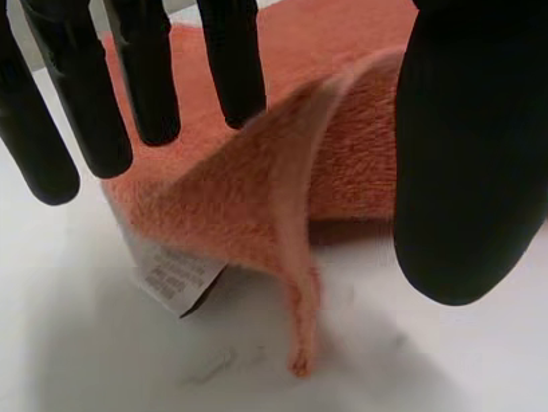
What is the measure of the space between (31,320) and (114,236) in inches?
2.07

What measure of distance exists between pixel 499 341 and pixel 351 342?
0.125 ft

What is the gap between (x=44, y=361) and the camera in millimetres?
177

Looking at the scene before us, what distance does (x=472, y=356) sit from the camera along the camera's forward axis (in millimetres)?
138

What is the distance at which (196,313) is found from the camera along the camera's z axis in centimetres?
17.8

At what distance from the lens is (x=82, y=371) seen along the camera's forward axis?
16.9cm

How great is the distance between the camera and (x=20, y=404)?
163 millimetres

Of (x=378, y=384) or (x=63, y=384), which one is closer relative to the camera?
(x=378, y=384)

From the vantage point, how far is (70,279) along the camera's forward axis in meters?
0.215

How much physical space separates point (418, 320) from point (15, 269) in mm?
182

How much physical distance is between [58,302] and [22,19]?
503 mm

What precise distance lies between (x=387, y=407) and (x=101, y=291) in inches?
4.79

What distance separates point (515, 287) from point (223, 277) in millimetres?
94

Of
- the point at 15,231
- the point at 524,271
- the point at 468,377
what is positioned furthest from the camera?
the point at 15,231

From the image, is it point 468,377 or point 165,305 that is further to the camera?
point 165,305

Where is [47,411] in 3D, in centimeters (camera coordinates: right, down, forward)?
(-7.3, 6.6, 15.8)

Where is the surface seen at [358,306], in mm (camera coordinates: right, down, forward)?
(26, 31, 162)

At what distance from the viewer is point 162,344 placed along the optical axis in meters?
0.170

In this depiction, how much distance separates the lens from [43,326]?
0.194 meters

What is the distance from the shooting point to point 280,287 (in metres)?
0.177

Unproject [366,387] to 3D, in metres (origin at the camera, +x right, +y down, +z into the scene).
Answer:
(0.024, 0.048, 0.138)

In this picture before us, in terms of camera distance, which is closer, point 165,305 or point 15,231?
point 165,305

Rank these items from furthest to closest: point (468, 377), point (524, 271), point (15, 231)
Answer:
1. point (15, 231)
2. point (524, 271)
3. point (468, 377)
